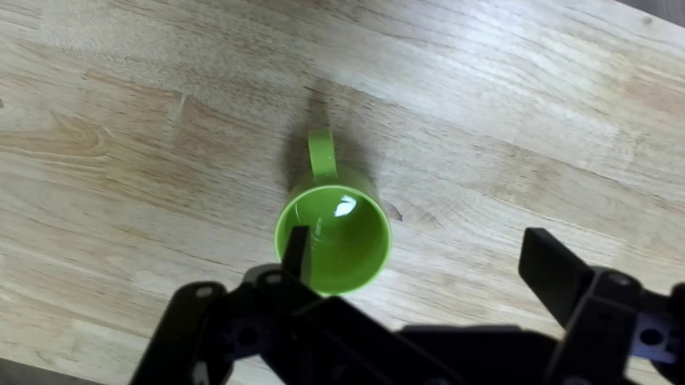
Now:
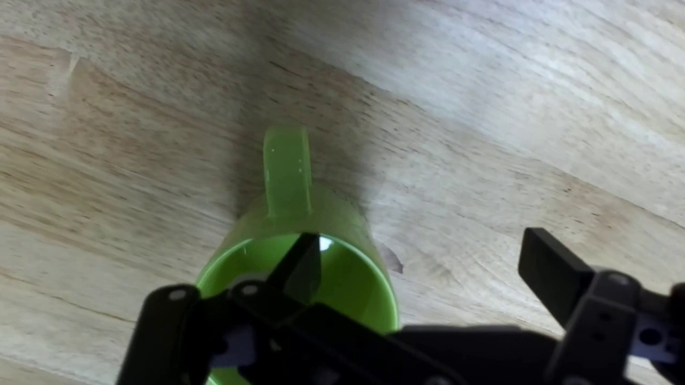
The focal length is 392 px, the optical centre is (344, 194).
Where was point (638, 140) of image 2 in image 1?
[559, 117]
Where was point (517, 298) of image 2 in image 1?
[484, 233]
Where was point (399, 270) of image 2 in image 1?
[399, 219]
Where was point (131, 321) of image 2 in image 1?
[225, 264]
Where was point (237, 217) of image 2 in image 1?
[289, 189]
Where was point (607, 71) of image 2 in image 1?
[531, 72]
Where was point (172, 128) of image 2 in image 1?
[245, 134]
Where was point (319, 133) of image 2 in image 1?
[339, 130]
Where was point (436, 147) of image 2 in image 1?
[418, 133]
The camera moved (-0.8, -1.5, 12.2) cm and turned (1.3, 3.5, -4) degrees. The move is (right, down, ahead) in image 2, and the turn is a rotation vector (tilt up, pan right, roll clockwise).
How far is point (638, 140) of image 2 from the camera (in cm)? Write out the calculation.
Match in image 1: (559, 117)
Lens distortion: small
With the camera's turn undone = (559, 117) rotated by (-1.3, -3.5, 4) degrees = (532, 142)
Shift in x = 532 - 638 = -106 px
Pixels from centre = 532 - 344 = 188 px
Depth = (focal length × move right - pixels from centre × move ahead) / shift = (392 × (-0.8) - 188 × 12.2) / (-106) = (-313.6 - 2293.6) / (-106) = -2607.2 / (-106) = 24.6 cm
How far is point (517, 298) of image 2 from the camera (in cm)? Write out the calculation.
Match in image 1: (484, 233)
Lens distortion: small
With the camera's turn undone = (484, 233) rotated by (-1.3, -3.5, 4) degrees = (455, 250)
Shift in x = 455 - 517 = -62 px
Pixels from centre = 455 - 344 = 111 px
Depth = (focal length × move right - pixels from centre × move ahead) / shift = (392 × (-0.8) - 111 × 12.2) / (-62) = (-313.6 - 1354.2) / (-62) = -1667.8 / (-62) = 26.9 cm
